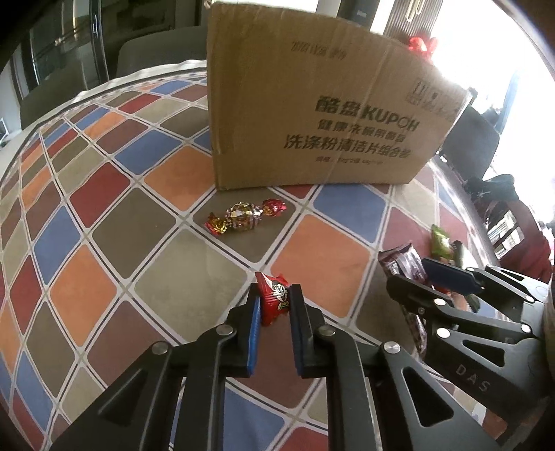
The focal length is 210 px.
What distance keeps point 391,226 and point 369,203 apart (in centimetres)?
3.3

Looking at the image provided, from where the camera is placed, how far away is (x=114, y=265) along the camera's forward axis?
13.5cm

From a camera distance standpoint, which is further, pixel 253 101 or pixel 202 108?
pixel 202 108

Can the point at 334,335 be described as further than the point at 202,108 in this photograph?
No

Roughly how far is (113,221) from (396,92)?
0.254m

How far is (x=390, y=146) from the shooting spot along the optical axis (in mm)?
160

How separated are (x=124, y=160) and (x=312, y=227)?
0.220 meters

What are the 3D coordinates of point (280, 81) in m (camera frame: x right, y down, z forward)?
(0.003, -0.088, 0.099)

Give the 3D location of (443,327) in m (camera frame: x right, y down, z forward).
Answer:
(0.086, 0.046, 0.075)

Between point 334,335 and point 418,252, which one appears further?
point 418,252

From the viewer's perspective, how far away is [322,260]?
0.538ft

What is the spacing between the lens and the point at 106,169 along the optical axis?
18.0 centimetres

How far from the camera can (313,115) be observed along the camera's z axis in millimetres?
125

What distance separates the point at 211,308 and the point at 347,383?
10.7cm

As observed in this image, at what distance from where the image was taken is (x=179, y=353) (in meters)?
0.069

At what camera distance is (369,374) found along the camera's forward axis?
0.064 meters

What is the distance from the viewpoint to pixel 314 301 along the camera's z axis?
0.147 m

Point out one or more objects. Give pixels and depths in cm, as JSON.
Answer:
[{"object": "maroon bar", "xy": [404, 263], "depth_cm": 14.1}, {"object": "small red snack packet", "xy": [273, 300], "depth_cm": 11.3}]
